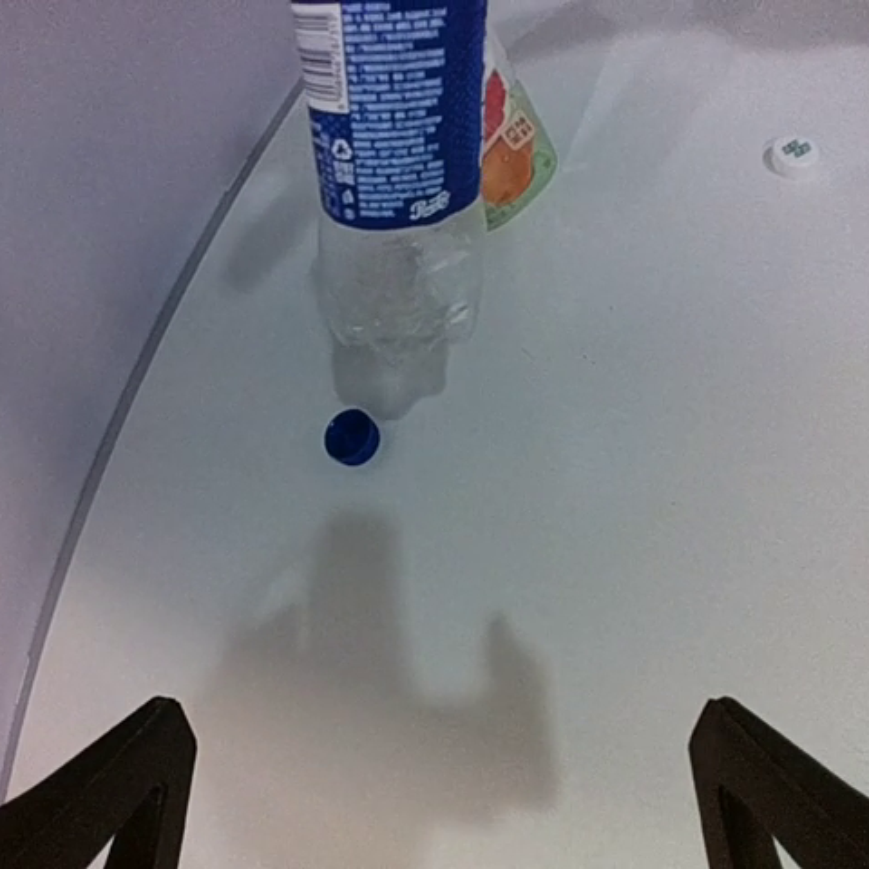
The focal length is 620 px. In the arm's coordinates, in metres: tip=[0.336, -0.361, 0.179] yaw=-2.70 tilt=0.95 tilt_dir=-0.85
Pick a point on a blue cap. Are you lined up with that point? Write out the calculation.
Blue cap: pixel (353, 433)
Where the gripper would land if lowered straight down: (591, 718)
Error right in the picture: about -0.119 m
Error up in the picture: about 0.156 m
Picture right, in the arm's axes = (cos(yaw), sin(yaw)) = (cos(-2.70), sin(-2.70)) = (-0.904, -0.427)
Picture up, in the arm's axes = (-sin(yaw), cos(yaw)) = (0.427, -0.904)
Move = error right * picture right + error up * picture up = -0.119 * (-0.904, -0.427) + 0.156 * (0.427, -0.904) = (0.174, -0.090) m
New position = tip + move = (0.336, -0.361) + (0.174, -0.090) = (0.510, -0.451) m
Length of the move = sqrt(0.174^2 + (-0.090)^2) = 0.196 m
Lined up (within 0.02 m)? 0.196 >= 0.02, so no
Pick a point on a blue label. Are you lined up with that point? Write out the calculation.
Blue label: pixel (393, 71)
Where the gripper would land if lowered straight down: (591, 718)
Error right in the picture: about -0.007 m
Error up in the picture: about 0.161 m
Picture right, in the arm's axes = (cos(yaw), sin(yaw)) = (cos(-2.70), sin(-2.70)) = (-0.904, -0.427)
Picture up, in the arm's axes = (-sin(yaw), cos(yaw)) = (0.427, -0.904)
Move = error right * picture right + error up * picture up = -0.007 * (-0.904, -0.427) + 0.161 * (0.427, -0.904) = (0.075, -0.143) m
New position = tip + move = (0.336, -0.361) + (0.075, -0.143) = (0.411, -0.504) m
Length of the move = sqrt(0.075^2 + (-0.143)^2) = 0.161 m
Lined up (within 0.02 m)? 0.161 >= 0.02, so no
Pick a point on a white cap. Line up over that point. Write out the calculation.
White cap: pixel (795, 154)
Where the gripper would land if lowered straight down: (591, 718)
Error right in the picture: about 0.164 m
Error up in the picture: about 0.284 m
Picture right, in the arm's axes = (cos(yaw), sin(yaw)) = (cos(-2.70), sin(-2.70)) = (-0.904, -0.427)
Picture up, in the arm's axes = (-sin(yaw), cos(yaw)) = (0.427, -0.904)
Move = error right * picture right + error up * picture up = 0.164 * (-0.904, -0.427) + 0.284 * (0.427, -0.904) = (-0.027, -0.327) m
New position = tip + move = (0.336, -0.361) + (-0.027, -0.327) = (0.309, -0.688) m
Length of the move = sqrt((-0.027)^2 + (-0.327)^2) = 0.328 m
Already lined up (within 0.02 m)? 0.328 >= 0.02, so no
